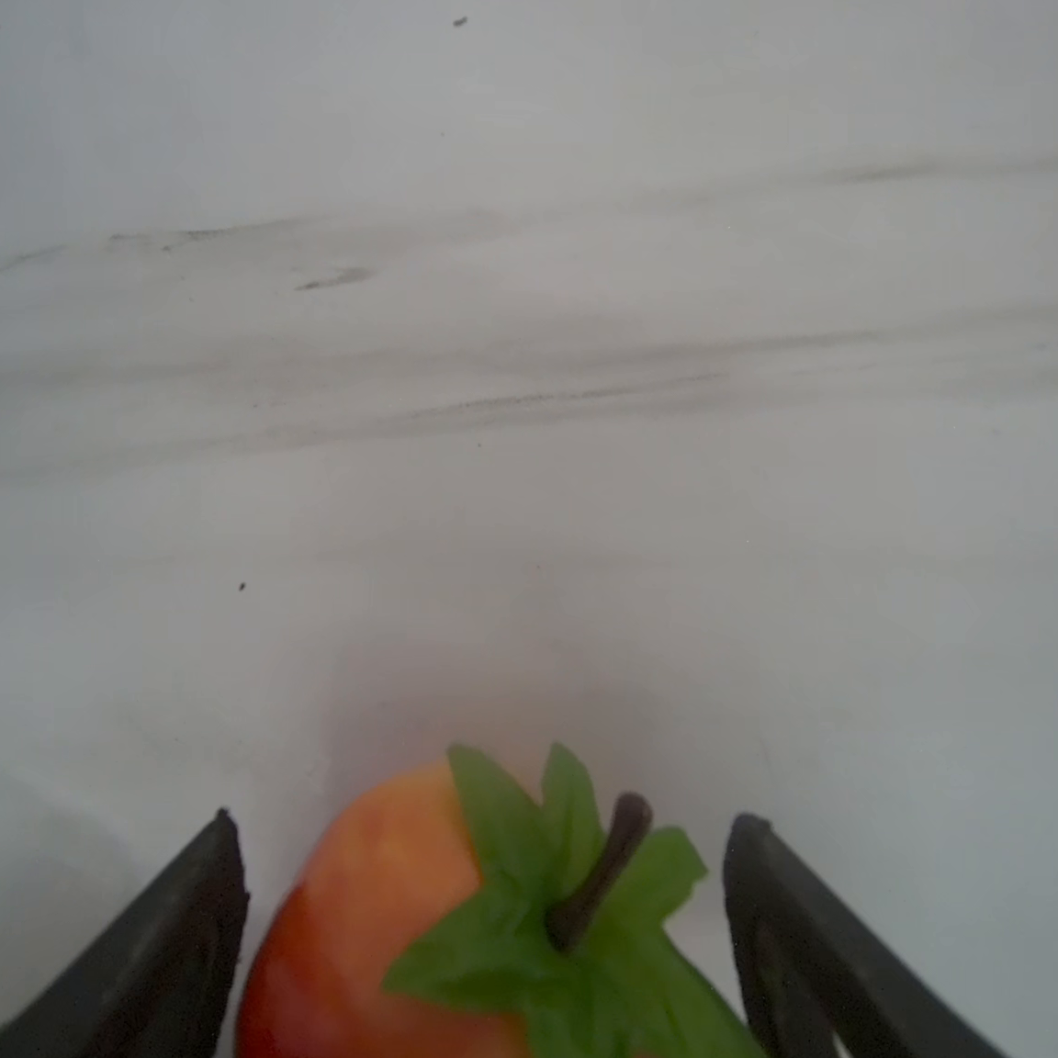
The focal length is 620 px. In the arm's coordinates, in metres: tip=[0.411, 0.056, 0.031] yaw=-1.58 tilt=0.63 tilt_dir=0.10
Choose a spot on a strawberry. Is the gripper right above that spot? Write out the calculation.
Strawberry: at (377, 931)
Spot straight below the gripper: (487, 852)
Error right in the picture ≈ -0.013 m
Error up in the picture ≈ -0.004 m
Picture right, in the arm's axes = (cos(yaw), sin(yaw)) = (cos(-1.58), sin(-1.58)) = (-0.009, -1.000)
Picture up, in the arm's axes = (-sin(yaw), cos(yaw)) = (1.000, -0.009)
Move = error right × picture right + error up × picture up = -0.013 × (-0.009, -1.000) + (-0.004) × (1.000, -0.009) = (-0.004, 0.013) m
New position = tip + move = (0.411, 0.056) + (-0.004, 0.013) = (0.407, 0.069) m
Distance to move = √((-0.004)² + 0.013²) = 0.014 m
Lined up (within 0.02 m)? 0.014 < 0.02, so yes
